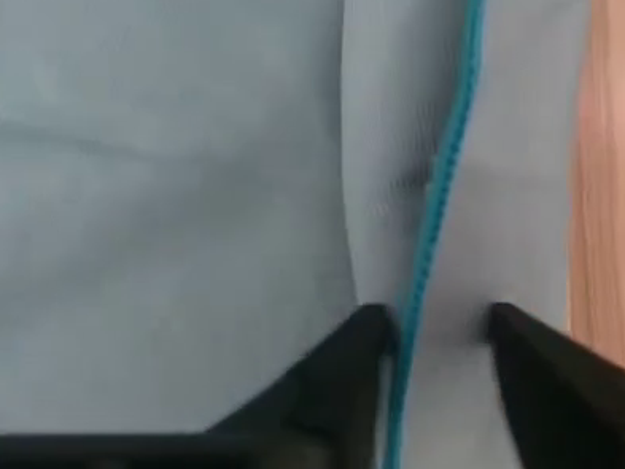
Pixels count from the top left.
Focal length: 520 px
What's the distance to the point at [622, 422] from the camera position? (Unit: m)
Around 0.056 m.

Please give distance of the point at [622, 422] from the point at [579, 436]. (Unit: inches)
About 0.5 in, straight-line.

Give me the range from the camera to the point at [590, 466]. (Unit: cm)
About 6.3 cm.

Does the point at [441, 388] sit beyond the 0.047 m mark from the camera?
yes

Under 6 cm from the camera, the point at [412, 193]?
no

